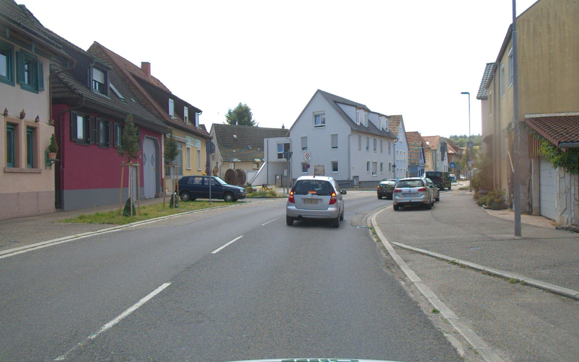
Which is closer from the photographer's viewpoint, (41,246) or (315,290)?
(315,290)

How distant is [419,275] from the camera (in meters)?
7.88

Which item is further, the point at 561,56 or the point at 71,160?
the point at 71,160

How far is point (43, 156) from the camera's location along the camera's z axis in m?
18.1

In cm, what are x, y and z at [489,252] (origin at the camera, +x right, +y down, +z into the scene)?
(381, 138, 950)

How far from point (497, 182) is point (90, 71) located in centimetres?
2134

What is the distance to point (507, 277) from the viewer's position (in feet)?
24.5

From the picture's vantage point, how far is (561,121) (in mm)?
15753

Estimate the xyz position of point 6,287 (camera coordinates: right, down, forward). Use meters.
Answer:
(-3.97, 1.44, 6.71)

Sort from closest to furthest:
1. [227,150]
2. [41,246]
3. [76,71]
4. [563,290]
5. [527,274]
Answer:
[563,290] → [527,274] → [41,246] → [76,71] → [227,150]

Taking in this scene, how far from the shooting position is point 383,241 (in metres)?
12.2

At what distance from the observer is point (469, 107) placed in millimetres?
41661

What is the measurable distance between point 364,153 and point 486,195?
36936 mm

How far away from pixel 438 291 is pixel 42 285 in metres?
5.52

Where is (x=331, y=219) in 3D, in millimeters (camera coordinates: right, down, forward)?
(1192, 1250, 15605)

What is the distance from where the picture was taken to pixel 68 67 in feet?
62.9

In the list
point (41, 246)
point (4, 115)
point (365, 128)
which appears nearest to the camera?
point (41, 246)

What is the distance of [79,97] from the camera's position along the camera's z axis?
64.2 ft

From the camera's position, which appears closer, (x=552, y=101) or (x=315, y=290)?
(x=315, y=290)

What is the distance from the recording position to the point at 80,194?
68.9 feet

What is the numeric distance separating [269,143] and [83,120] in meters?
49.4

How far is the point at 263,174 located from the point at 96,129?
158ft

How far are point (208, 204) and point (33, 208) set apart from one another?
8.45 metres
